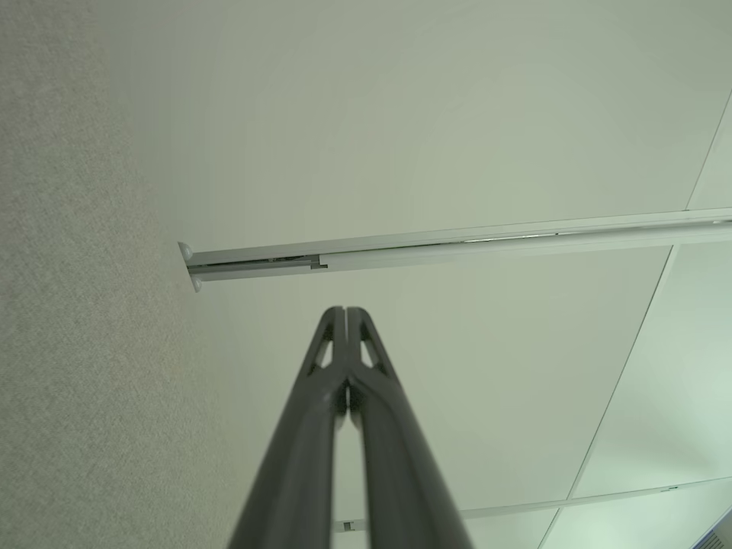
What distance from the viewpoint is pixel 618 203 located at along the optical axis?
0.791m

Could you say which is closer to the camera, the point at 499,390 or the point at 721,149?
the point at 721,149

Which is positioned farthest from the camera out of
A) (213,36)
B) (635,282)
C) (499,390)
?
(499,390)

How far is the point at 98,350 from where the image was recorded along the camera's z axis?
0.734 ft

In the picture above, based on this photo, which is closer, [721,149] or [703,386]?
[721,149]

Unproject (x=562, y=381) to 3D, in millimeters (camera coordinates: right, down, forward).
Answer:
(543, 297, 1024)

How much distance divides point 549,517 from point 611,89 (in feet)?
4.807

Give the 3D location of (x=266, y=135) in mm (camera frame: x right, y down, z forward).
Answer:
(-171, -239, 645)

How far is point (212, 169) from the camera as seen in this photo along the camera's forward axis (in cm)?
66.1

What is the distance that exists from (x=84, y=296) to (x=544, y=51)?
2.411 ft

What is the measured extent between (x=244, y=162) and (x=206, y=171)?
0.231 ft

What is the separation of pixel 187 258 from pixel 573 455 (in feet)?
4.298

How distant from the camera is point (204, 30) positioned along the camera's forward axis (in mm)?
560

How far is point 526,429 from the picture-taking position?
1108mm

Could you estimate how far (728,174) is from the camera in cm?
77.5

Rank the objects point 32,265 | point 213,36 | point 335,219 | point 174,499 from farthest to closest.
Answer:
point 335,219 > point 213,36 > point 174,499 > point 32,265

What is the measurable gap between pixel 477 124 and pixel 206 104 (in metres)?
0.466

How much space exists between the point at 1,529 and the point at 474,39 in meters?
0.757

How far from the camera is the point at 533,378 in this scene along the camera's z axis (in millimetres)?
1004

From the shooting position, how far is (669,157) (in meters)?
0.751

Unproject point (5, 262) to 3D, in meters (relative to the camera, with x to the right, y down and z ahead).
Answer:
(-0.171, -0.006, 0.166)

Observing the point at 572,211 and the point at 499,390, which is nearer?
the point at 572,211

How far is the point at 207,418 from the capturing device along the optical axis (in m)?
0.390
